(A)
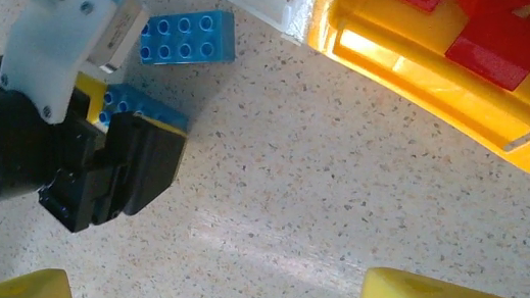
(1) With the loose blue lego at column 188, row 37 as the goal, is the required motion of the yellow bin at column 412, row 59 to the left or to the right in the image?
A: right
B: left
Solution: B
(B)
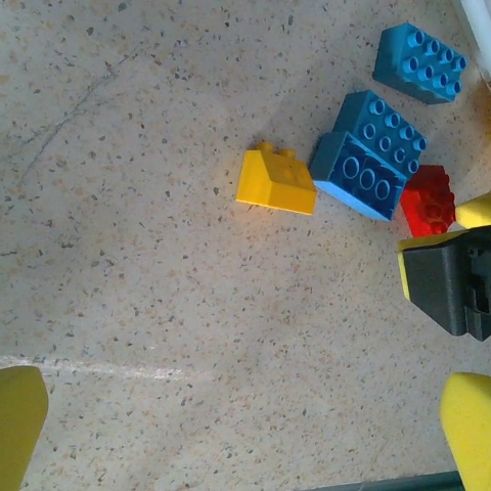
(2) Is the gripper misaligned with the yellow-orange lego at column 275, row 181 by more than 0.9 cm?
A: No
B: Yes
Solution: B
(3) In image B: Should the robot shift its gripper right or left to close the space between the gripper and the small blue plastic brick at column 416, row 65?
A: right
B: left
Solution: A
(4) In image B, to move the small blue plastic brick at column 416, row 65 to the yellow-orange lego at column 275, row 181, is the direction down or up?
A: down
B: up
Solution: A
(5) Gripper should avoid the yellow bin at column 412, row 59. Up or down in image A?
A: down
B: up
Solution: A
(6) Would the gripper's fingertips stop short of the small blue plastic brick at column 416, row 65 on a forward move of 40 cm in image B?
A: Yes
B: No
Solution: B
